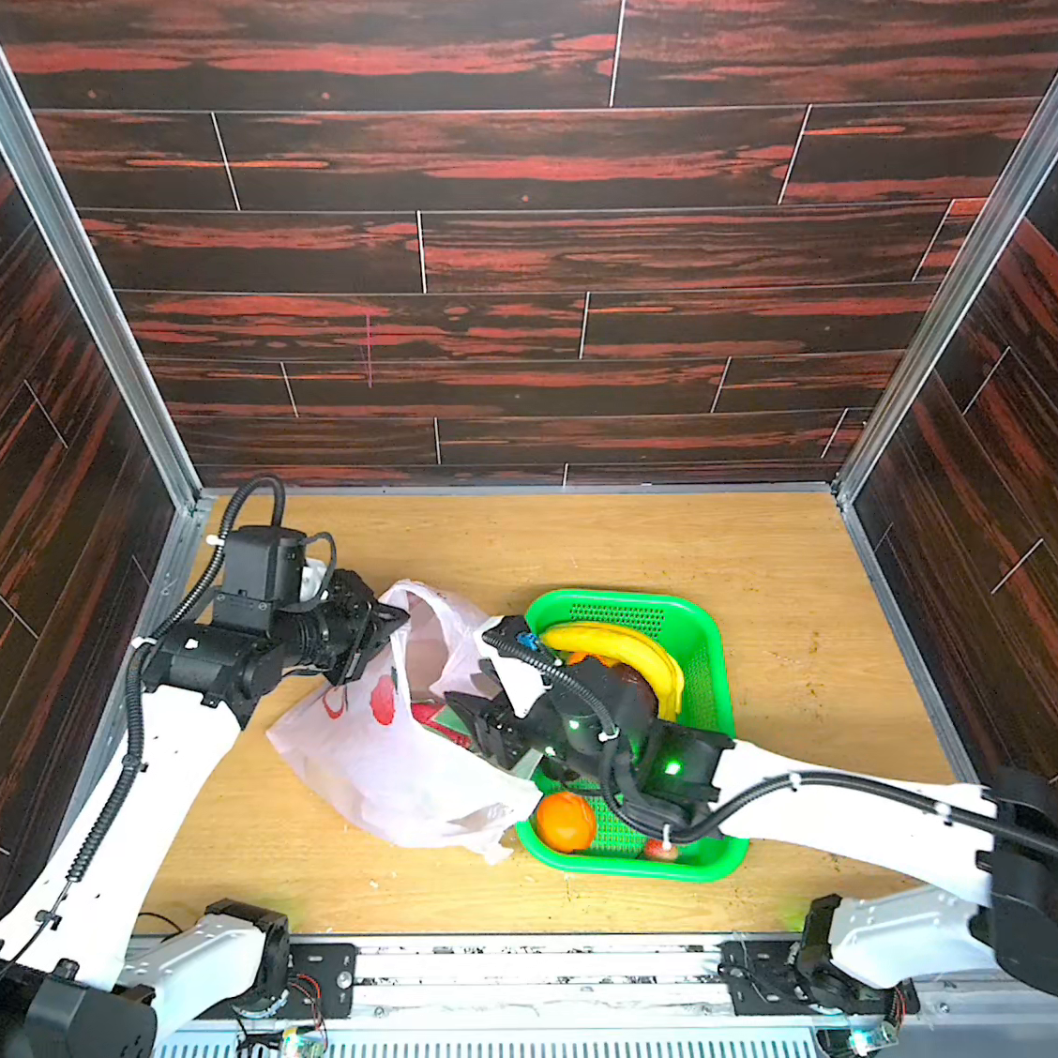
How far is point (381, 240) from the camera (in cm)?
89.0
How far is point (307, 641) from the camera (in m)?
0.61
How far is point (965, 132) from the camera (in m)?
0.80
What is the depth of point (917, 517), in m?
1.06
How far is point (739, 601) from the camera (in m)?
1.06
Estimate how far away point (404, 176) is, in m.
0.82
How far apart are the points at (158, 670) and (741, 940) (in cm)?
68.6
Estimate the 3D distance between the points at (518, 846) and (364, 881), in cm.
20.1
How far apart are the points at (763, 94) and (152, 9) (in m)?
0.66
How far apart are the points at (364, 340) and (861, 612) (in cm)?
87.6
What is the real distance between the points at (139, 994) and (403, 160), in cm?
84.9
